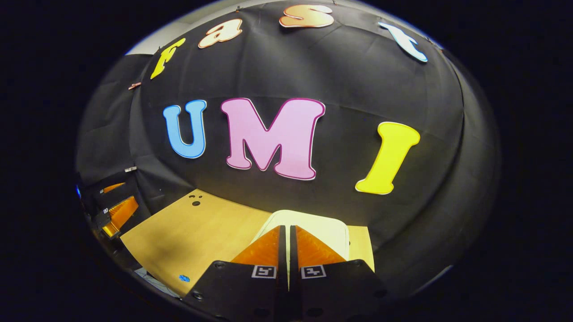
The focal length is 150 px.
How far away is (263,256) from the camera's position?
0.265 ft

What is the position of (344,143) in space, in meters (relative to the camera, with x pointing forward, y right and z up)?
(0.407, 0.173, 0.078)

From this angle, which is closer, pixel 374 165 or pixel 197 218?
pixel 374 165

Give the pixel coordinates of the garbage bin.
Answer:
[333, 230]

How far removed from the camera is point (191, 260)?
1.119 ft

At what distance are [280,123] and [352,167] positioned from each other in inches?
11.06

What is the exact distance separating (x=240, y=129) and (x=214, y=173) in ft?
0.976

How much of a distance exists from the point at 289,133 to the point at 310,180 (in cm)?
20.4

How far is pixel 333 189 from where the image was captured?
508 mm

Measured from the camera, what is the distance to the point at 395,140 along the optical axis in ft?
1.159

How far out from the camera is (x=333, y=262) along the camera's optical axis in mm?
72

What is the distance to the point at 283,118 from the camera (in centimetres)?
41.0

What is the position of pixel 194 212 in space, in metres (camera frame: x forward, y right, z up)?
(0.614, -0.485, -0.276)

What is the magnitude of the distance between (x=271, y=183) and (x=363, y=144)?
37.0 cm

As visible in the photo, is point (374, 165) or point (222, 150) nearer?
point (374, 165)

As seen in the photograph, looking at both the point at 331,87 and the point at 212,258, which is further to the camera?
the point at 212,258

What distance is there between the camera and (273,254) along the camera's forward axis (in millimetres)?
86

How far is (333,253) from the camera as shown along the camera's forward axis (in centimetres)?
8.4
